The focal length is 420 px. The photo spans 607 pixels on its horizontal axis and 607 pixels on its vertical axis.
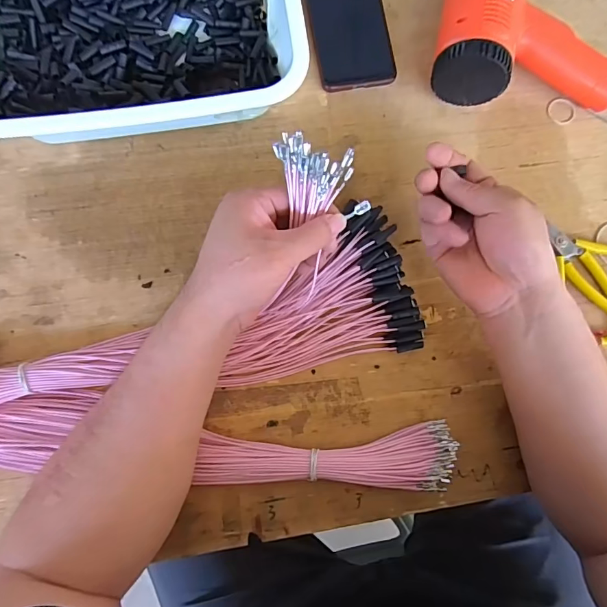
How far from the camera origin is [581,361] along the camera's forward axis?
1.047 ft

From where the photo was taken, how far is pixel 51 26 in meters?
0.39

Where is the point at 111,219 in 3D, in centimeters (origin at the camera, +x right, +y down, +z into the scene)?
(-18.2, -7.9, 39.8)

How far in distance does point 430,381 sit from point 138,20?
0.45 metres

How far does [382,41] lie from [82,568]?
1.735ft

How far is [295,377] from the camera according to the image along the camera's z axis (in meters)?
0.39

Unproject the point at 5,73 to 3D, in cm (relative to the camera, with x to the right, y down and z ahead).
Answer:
(-25.4, -19.6, 36.1)

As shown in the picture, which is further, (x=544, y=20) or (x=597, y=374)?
(x=544, y=20)

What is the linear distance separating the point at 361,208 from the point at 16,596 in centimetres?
35.4

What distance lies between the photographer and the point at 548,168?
17.24 inches

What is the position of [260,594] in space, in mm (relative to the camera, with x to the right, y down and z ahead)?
(-47, 318, 450)

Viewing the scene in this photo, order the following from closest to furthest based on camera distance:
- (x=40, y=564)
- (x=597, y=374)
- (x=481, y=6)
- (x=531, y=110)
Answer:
(x=40, y=564) → (x=597, y=374) → (x=481, y=6) → (x=531, y=110)

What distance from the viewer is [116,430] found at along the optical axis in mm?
295

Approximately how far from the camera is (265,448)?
36.4 centimetres

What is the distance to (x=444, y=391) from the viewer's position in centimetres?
40.2

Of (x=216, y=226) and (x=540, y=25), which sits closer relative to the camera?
(x=216, y=226)

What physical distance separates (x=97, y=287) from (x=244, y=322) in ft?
0.51

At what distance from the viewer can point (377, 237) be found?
0.38 metres

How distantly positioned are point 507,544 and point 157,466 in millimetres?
395

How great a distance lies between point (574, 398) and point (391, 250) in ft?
0.62

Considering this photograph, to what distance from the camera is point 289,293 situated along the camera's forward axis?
0.39 meters

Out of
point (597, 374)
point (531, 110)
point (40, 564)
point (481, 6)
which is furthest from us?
point (531, 110)

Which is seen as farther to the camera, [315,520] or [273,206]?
[315,520]
